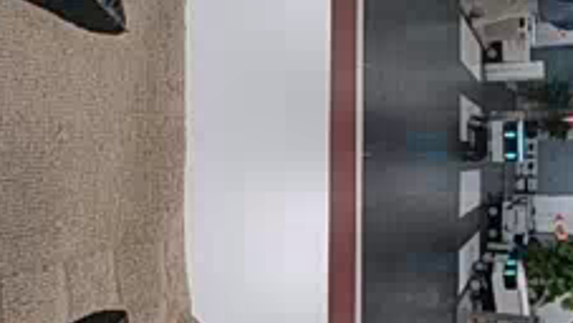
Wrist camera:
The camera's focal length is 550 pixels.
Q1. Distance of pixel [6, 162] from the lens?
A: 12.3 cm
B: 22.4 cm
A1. B

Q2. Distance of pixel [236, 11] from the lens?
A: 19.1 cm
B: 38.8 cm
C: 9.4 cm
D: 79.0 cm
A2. B

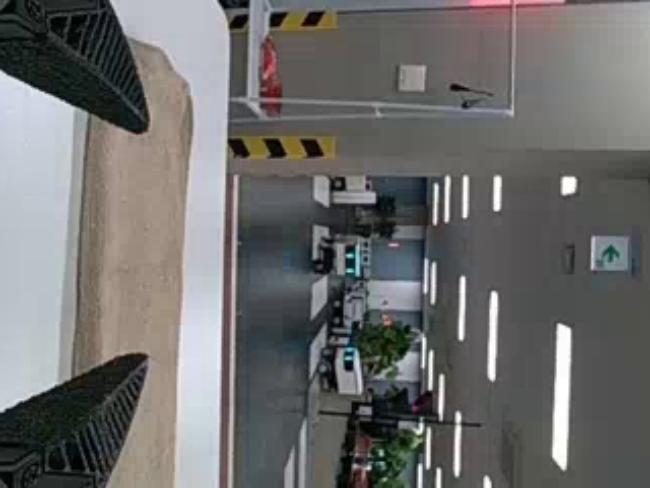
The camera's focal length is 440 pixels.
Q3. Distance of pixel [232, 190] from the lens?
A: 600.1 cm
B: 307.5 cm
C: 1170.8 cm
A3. B

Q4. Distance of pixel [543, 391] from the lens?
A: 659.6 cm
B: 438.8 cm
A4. B

